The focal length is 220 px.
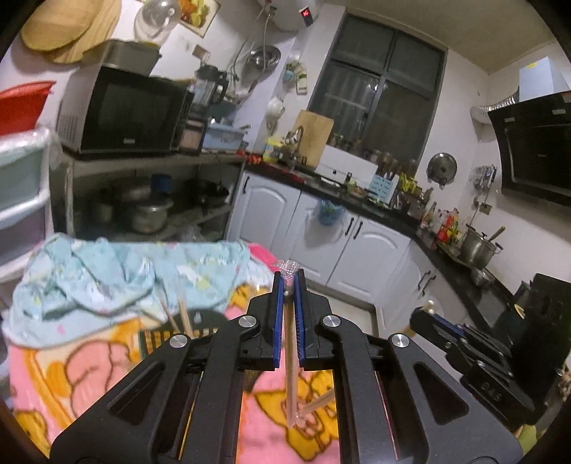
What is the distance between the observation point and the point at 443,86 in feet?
4.497

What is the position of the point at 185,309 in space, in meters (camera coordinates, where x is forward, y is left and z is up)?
(0.238, 0.123, -0.101)

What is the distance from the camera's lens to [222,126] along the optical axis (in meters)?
1.081

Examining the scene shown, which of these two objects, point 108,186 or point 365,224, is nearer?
point 108,186

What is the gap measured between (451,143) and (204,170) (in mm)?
2149

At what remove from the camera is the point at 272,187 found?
145.9 cm

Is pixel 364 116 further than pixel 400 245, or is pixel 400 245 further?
pixel 364 116

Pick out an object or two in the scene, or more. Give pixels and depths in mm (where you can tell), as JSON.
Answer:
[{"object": "clear plastic sleeve", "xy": [289, 357]}, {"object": "dark perforated utensil basket", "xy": [157, 336], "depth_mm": 242}, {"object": "crumpled light-blue cloth", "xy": [107, 278], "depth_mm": 340}]

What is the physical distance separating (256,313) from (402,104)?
225.6 cm

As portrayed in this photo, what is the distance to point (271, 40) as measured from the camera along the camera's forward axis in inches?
52.95

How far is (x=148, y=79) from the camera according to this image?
0.474 metres

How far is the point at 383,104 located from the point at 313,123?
28.62 inches

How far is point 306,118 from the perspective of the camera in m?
1.765

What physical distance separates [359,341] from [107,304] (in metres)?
0.460

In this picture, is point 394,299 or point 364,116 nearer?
point 394,299

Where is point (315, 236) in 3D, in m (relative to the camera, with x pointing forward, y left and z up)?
(1.480, -0.205, -0.063)

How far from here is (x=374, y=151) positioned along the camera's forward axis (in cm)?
176.3

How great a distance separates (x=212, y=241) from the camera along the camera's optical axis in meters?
1.452
